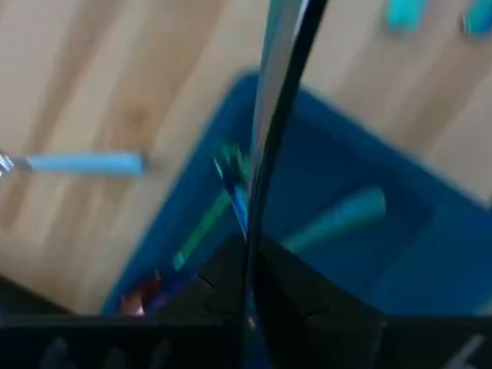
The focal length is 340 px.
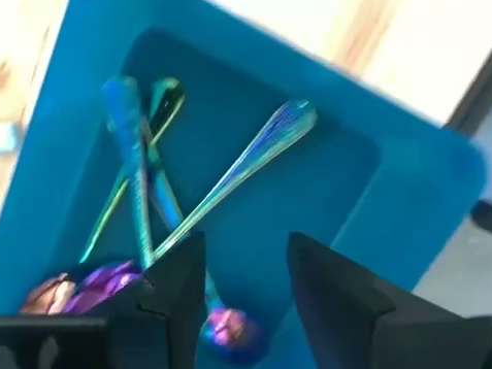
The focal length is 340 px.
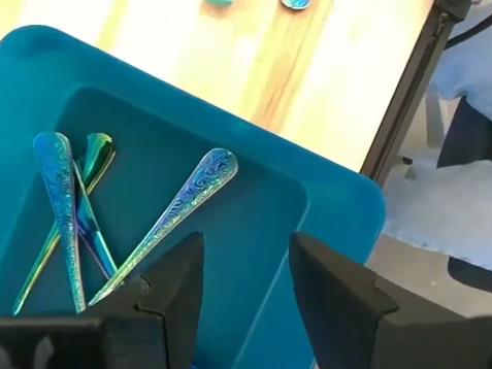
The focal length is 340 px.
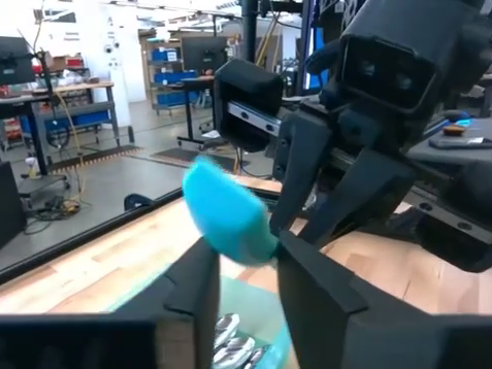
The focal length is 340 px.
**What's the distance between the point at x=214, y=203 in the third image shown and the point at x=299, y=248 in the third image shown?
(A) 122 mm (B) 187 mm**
(A) 122 mm

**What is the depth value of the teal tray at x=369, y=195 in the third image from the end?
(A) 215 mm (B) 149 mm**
(A) 215 mm

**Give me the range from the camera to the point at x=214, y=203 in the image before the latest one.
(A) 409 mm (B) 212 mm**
(B) 212 mm

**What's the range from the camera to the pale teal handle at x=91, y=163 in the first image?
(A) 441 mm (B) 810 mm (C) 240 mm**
(C) 240 mm

